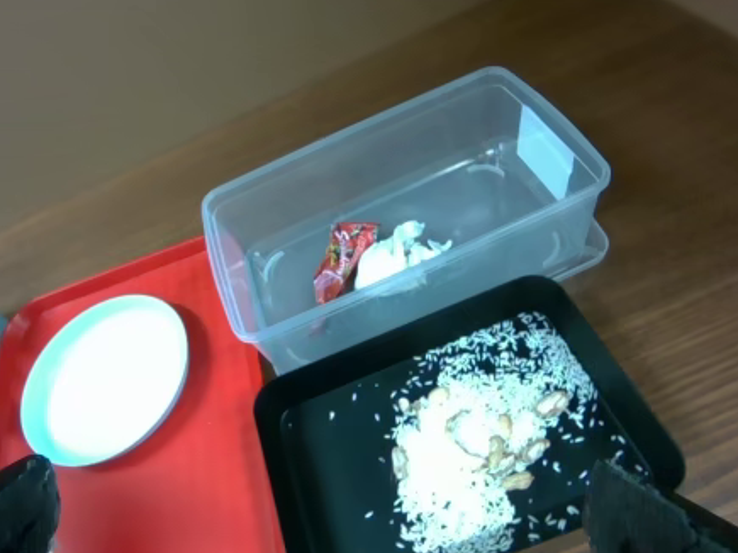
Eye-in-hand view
Input: In this image, which is closer: the point at <36, 540> or the point at <282, 67>?
Output: point at <36, 540>
Input: The point at <60, 416> to the point at <36, 540>, how far, in mm? Leave out the unit.
Output: 514
Input: What's the camera depth reading for the point at <221, 277>, in mm? Leave out the unit.
Output: 458
Input: For this image, determine the depth of the point at <728, 131>. Measure in mm. Leave out the unit.
Output: 549
Input: Estimate the real-world distance between the point at <657, 233> and the point at <221, 277>. Measure in mm. Leave out the unit.
Output: 380
Input: Estimate depth: the point at <60, 416>. Measure in mm. Leave out the unit.
Output: 520
Input: Measure how far the point at <728, 131> and the point at <346, 145> are from each other. Measure in mm. Leave out the unit.
Output: 361
